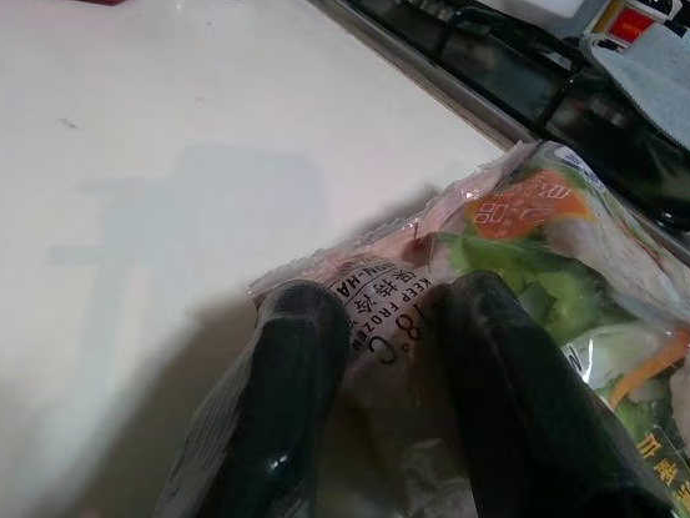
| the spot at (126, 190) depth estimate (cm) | 15.0 |
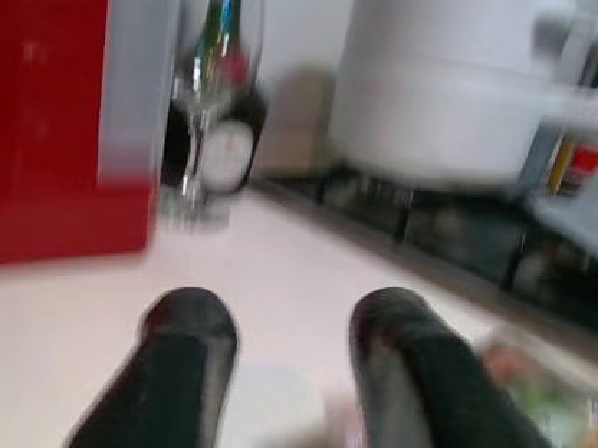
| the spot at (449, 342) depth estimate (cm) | 8.1 |
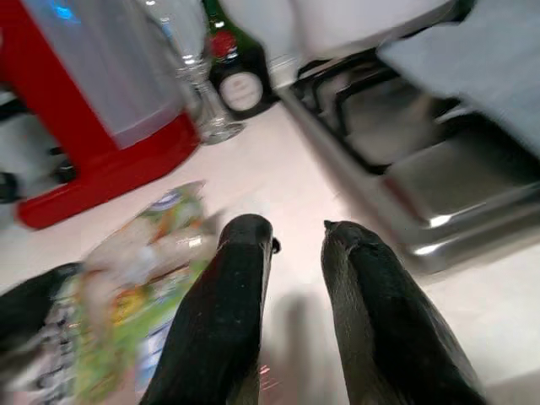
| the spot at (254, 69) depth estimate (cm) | 47.8 |
